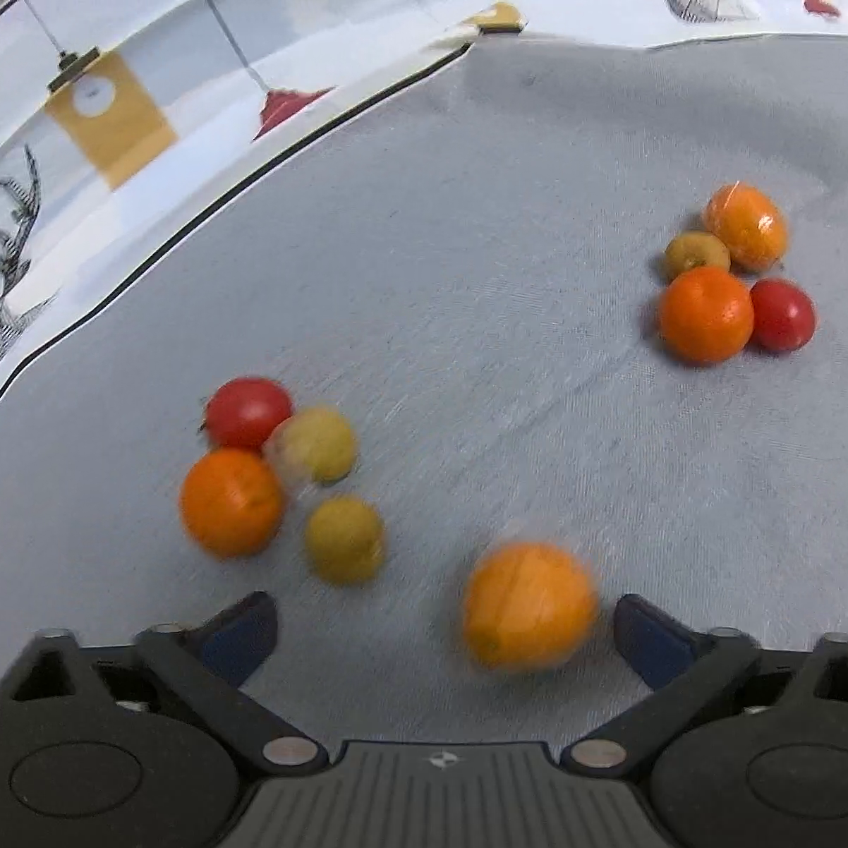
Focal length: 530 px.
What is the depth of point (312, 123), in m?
0.230
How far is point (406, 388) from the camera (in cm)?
18.5
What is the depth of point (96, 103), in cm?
21.9
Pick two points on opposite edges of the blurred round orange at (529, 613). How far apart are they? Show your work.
Actual size ≈ 3.5 cm
Edge pixels: (528, 670), (532, 542)
Size in pixels = √((532 − 528)² + (670 − 542)²) = 128 px
